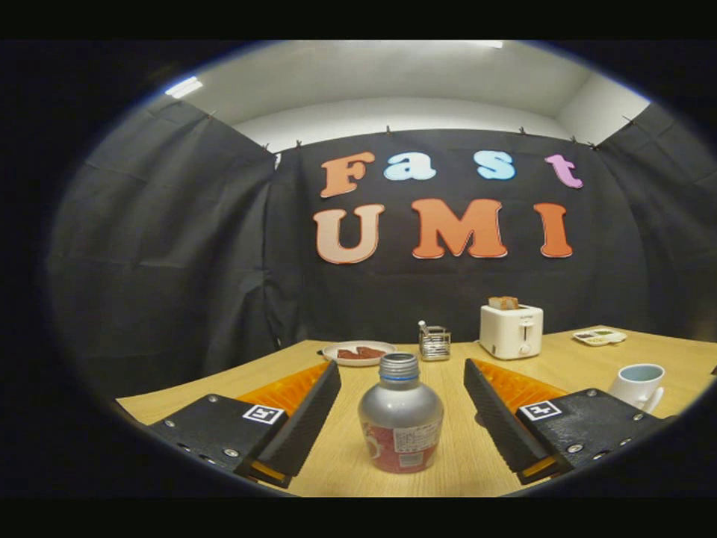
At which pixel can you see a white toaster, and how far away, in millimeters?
(511,330), 501 millimeters

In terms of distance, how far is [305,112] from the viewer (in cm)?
154.6

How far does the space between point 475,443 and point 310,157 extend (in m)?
1.539

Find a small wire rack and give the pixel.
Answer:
(435, 344)

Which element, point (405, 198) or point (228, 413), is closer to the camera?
point (228, 413)

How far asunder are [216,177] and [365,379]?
1225 mm

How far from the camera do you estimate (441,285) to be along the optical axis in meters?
0.956

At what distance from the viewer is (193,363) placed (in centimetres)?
84.3

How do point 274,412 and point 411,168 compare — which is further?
point 411,168

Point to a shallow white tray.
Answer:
(598, 338)

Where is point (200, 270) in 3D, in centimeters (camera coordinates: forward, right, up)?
(96.5, -73.9, 0.0)

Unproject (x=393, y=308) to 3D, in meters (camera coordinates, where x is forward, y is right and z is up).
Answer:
(1.017, 0.148, -0.194)

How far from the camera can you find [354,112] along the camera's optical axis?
1.414 meters

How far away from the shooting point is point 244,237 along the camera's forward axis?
1.211 meters

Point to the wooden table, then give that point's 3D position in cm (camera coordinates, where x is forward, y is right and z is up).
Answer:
[447, 456], at (18.8, 9.2, -25.1)

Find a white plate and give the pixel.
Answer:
(332, 352)

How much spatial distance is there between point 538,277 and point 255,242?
1404 millimetres

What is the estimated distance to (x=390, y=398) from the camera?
0.166m

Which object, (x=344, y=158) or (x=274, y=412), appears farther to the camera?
(x=344, y=158)

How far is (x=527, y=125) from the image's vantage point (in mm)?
1057

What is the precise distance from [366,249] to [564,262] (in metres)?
0.885

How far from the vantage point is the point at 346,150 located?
1205 millimetres
